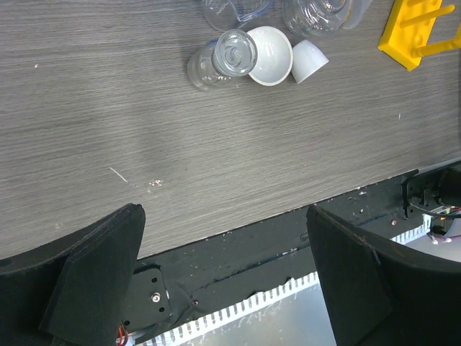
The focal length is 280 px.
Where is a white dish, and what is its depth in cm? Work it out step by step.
Location: (274, 63)
Edges: (269, 26), (271, 85)
Size in the image = √((271 − 269)² + (85 − 26)²) = 59 px
Physical size ≈ 6.4 cm
Distance = focal length × physical size ÷ size in the image = 280 × 6.4 ÷ 59 = 30.4 cm
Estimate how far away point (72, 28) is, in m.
0.265
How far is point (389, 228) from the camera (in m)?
0.475
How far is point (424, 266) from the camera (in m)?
0.067
